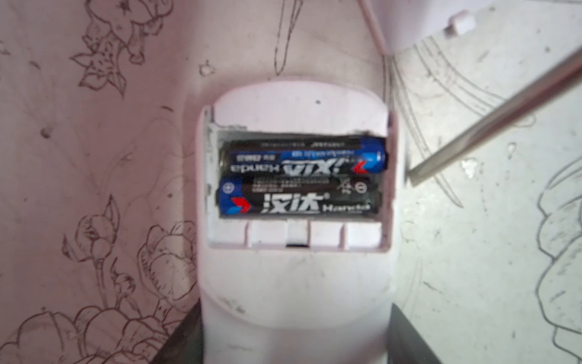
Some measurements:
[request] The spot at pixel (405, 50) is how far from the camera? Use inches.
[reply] 3.3 in
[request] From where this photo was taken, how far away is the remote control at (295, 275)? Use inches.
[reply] 3.0 in
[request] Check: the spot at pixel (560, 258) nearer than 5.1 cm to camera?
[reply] Nope
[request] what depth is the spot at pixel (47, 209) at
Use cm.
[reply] 9.5 cm
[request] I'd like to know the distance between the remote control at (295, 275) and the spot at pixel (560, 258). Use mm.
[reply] 93 mm
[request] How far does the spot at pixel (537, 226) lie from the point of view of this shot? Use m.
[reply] 0.095 m
